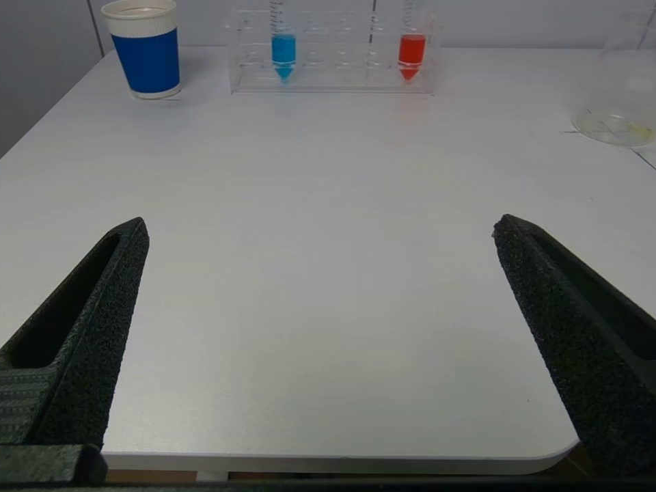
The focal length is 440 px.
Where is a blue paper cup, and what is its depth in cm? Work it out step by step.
Location: (143, 24)
Opposite edges: (117, 50), (177, 47)
Size in the image = √((177 - 117)² + (50 - 47)²) = 60 px
True size ≈ 6.3 cm
Distance = focal length × true size / size in the image = 440 × 6.3 / 60 = 46.2 cm
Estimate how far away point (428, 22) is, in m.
0.585
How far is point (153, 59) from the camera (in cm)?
47.5
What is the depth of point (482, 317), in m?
0.266
